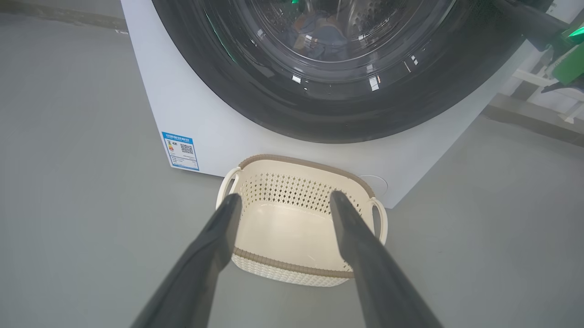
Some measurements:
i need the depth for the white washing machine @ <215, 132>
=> approx. 45.3 cm
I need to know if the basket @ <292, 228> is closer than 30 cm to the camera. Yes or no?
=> no
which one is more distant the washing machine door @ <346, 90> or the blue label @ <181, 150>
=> the blue label
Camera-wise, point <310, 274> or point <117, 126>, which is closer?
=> point <310, 274>
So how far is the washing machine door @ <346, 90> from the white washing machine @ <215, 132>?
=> approx. 26.9 cm
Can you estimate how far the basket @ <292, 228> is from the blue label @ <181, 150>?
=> approx. 31.1 cm
